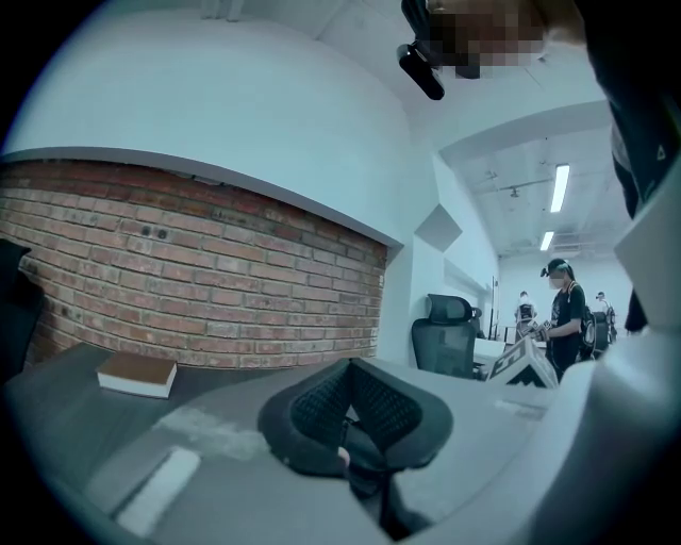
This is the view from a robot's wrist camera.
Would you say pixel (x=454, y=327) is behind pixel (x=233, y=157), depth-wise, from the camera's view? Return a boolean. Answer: True
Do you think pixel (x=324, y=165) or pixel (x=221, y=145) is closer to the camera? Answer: That's pixel (x=221, y=145).
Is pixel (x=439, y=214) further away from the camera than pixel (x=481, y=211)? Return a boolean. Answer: False
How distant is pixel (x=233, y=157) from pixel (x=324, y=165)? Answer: It's about 34.2cm.
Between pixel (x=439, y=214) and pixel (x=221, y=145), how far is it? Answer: 100.7cm
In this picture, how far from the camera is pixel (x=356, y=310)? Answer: It's about 81.2cm away.
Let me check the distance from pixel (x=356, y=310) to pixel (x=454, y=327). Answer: Close to 56.6cm.
